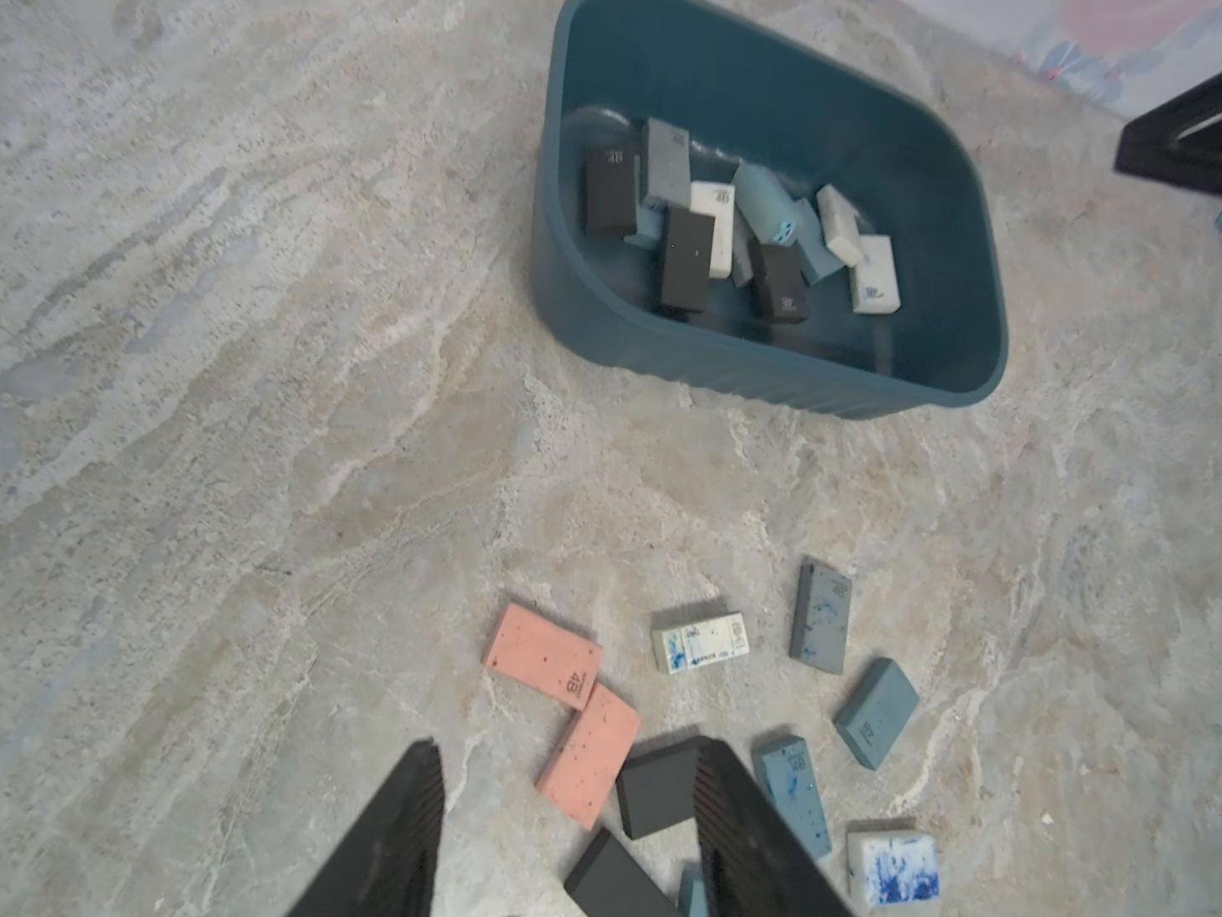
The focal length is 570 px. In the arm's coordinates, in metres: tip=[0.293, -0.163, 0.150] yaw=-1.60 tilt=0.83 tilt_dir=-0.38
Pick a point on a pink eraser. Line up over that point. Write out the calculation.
Pink eraser: at (588, 772)
Going straight down, the gripper lands at: (451, 687)
Error right in the image ≈ 0.053 m
Error up in the image ≈ -0.030 m
Image right, in the arm's axes = (cos(yaw), sin(yaw)) = (cos(-1.60), sin(-1.60)) = (-0.029, -1.000)
Image up, in the arm's axes = (-sin(yaw), cos(yaw)) = (1.000, -0.029)
Move = error right × image right + error up × image up = 0.053 × (-0.029, -1.000) + (-0.030) × (1.000, -0.029) = (-0.032, -0.052) m
New position = tip + move = (0.293, -0.163) + (-0.032, -0.052) = (0.261, -0.215) m
Length of the move = √((-0.032)² + (-0.052)²) = 0.061 m
Lined up to begin with (within 0.02 m)? 0.061 ≥ 0.02, so no
